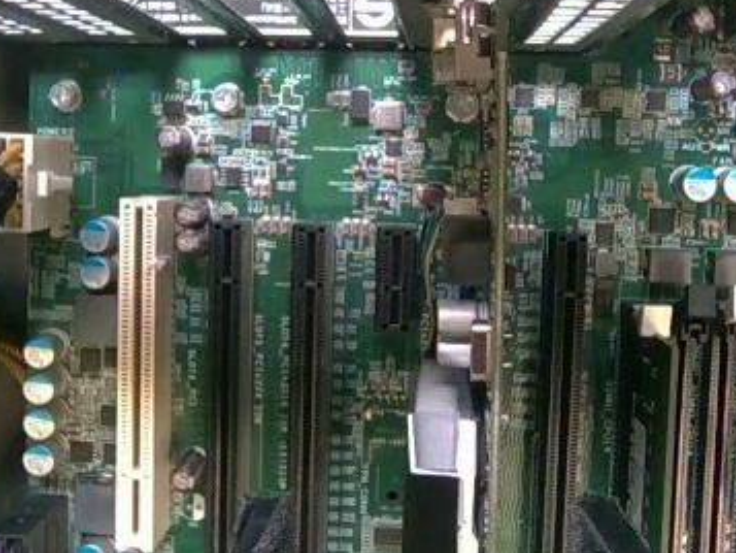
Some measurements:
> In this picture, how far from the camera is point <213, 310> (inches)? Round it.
~8 inches
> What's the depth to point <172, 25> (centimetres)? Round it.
~18 centimetres
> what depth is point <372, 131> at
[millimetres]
~200 millimetres
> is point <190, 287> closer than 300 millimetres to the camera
yes
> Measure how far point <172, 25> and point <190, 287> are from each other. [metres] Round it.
~0.07 metres
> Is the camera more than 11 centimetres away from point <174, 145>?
yes
